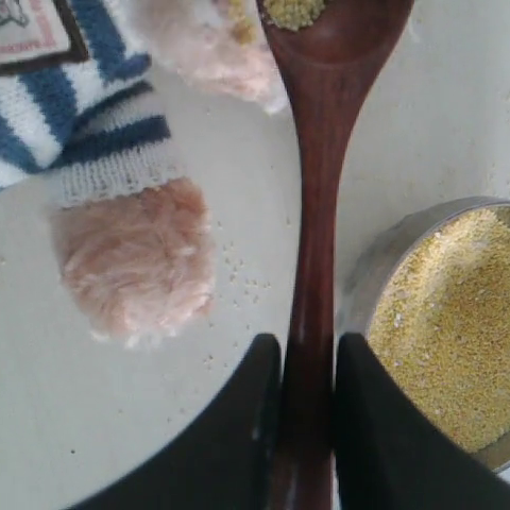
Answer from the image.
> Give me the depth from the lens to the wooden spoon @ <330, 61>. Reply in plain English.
Seen from the camera, the wooden spoon @ <330, 61> lies at a depth of 11.7 cm.
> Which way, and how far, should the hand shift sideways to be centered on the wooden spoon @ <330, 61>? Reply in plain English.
The off-center distance of the wooden spoon @ <330, 61> from the gripper centerline is 0.5 cm right.
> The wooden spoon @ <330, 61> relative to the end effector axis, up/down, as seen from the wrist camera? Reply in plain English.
The end-effector-frame vertical offset from the gripper line to the wooden spoon @ <330, 61> comes out to 6.7 cm up.
